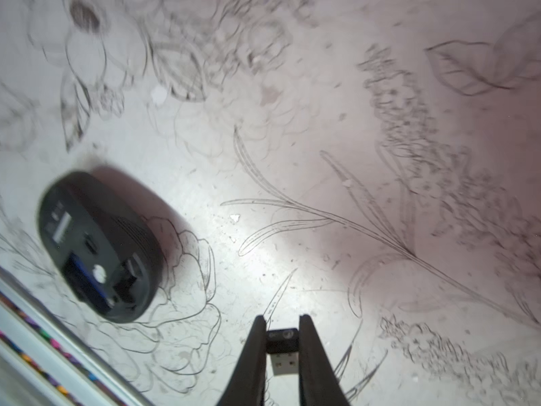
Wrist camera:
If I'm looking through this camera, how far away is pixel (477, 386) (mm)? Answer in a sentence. The distance from the camera to pixel (477, 386) is 143 millimeters.
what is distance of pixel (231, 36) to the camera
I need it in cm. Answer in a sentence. Measured from the camera, pixel (231, 36) is 13.7 centimeters away.
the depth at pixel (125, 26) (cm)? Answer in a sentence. Seen from the camera, pixel (125, 26) lies at a depth of 14.8 centimeters.
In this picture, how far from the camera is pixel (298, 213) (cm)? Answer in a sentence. Pixel (298, 213) is at a depth of 14.5 centimeters.
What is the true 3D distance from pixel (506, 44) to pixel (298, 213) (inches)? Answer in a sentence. The segment joining pixel (506, 44) and pixel (298, 213) has a length of 5.5 inches.
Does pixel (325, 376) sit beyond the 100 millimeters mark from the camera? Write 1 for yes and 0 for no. 0
